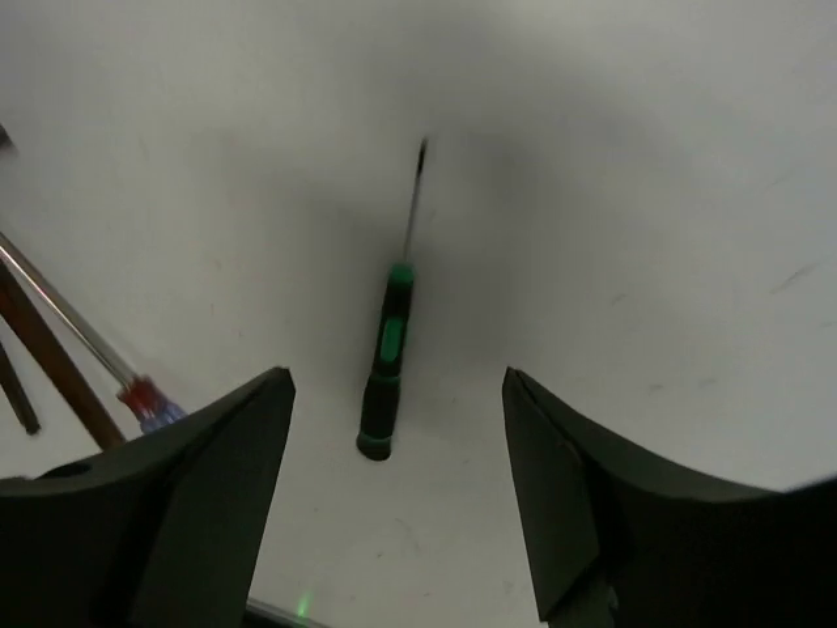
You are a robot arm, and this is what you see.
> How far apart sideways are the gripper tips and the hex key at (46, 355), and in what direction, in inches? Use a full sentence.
Seen from the wrist camera, the hex key at (46, 355) is offset from the fingertips by 7.0 in left.
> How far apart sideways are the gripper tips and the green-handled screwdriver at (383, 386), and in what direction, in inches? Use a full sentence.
Seen from the wrist camera, the green-handled screwdriver at (383, 386) is offset from the fingertips by 0.4 in left.
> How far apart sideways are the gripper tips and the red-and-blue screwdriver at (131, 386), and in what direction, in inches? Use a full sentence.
Seen from the wrist camera, the red-and-blue screwdriver at (131, 386) is offset from the fingertips by 5.6 in left.
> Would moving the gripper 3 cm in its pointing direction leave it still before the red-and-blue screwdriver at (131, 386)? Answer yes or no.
yes
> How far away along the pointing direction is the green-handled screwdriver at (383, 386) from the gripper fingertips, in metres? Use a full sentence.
Measured along the approach axis, the fingertips are short of the green-handled screwdriver at (383, 386) by 0.047 m.
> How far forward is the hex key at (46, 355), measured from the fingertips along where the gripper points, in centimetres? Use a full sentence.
Along where the gripper points, the separation between its tips and the hex key at (46, 355) is 6.1 cm.
